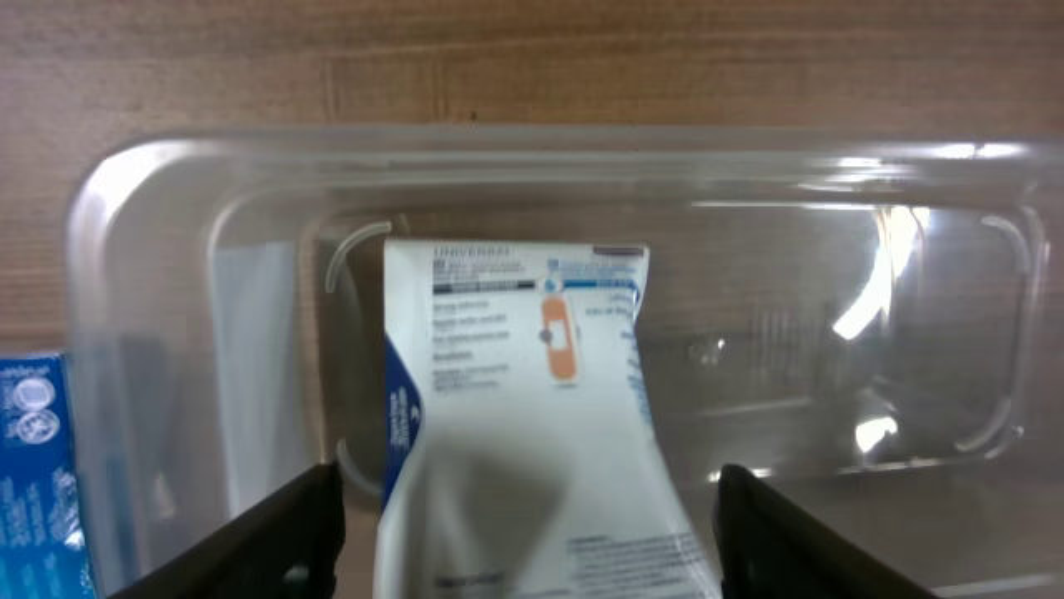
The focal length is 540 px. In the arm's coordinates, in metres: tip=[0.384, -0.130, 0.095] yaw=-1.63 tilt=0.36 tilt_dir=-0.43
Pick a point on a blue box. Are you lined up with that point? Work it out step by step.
Blue box: pixel (45, 573)
Going straight down, the gripper lands at: (504, 398)
Error right in the image ≈ -0.133 m
Error up in the image ≈ -0.054 m
Image right, in the arm's axes = (cos(yaw), sin(yaw)) = (cos(-1.63), sin(-1.63)) = (-0.059, -0.998)
Image up, in the arm's axes = (-sin(yaw), cos(yaw)) = (0.998, -0.059)
Move = error right × image right + error up × image up = -0.133 × (-0.059, -0.998) + (-0.054) × (0.998, -0.059) = (-0.046, 0.136) m
Target = tip + move = (0.384, -0.130) + (-0.046, 0.136) = (0.338, 0.006) m
Length of the move = √((-0.046)² + 0.136²) = 0.144 m
Lined up (within 0.02 m)? 0.144 ≥ 0.02, so no
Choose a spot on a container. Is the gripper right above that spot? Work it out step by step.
Container: pixel (852, 316)
Going straight down, the gripper lands at: (504, 398)
Error right in the image ≈ 0.145 m
Error up in the image ≈ 0.014 m
Image right, in the arm's axes = (cos(yaw), sin(yaw)) = (cos(-1.63), sin(-1.63)) = (-0.059, -0.998)
Image up, in the arm's axes = (-sin(yaw), cos(yaw)) = (0.998, -0.059)
Move = error right × image right + error up × image up = 0.145 × (-0.059, -0.998) + 0.014 × (0.998, -0.059) = (0.005, -0.146) m
Target = tip + move = (0.384, -0.130) + (0.005, -0.146) = (0.389, -0.276) m
Length of the move = √(0.005² + (-0.146)²) = 0.146 m
Lined up (within 0.02 m)? 0.146 ≥ 0.02, so no
